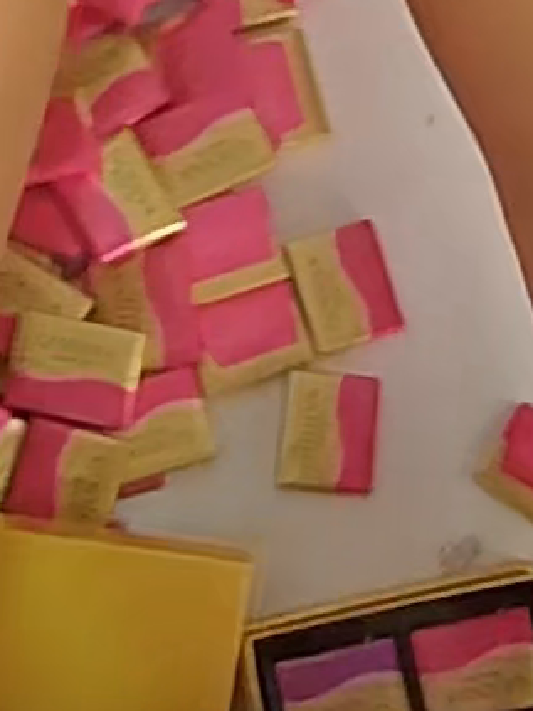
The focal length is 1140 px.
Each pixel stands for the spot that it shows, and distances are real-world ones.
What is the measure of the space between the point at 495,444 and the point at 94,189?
15.8cm

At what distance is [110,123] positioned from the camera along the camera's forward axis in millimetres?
379

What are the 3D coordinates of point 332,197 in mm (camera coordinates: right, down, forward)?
(23, -54, 395)

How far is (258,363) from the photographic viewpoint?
1.249ft

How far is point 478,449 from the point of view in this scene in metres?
0.386

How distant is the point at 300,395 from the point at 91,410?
69mm

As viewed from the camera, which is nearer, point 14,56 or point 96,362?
point 14,56

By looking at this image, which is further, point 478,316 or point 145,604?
point 478,316

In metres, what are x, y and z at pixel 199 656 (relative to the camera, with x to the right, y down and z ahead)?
(-0.021, 0.093, 0.348)

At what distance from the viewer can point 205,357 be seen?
378 mm

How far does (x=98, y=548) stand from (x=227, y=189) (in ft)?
0.412

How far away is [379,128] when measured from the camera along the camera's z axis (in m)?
0.396

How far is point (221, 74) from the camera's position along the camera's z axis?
39.0 cm

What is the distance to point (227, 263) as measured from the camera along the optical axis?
380 millimetres

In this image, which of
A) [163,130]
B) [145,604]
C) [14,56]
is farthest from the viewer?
[163,130]

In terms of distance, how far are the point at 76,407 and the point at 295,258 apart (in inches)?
3.48

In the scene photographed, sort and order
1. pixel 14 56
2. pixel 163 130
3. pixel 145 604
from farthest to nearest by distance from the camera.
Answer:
pixel 163 130, pixel 145 604, pixel 14 56

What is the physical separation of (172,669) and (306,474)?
78 mm

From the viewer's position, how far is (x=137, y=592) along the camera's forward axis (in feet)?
1.141

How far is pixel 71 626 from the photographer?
1.127 feet

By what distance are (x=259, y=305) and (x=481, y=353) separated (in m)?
0.078

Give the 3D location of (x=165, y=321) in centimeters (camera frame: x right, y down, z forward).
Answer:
(-3.3, -1.1, 37.5)
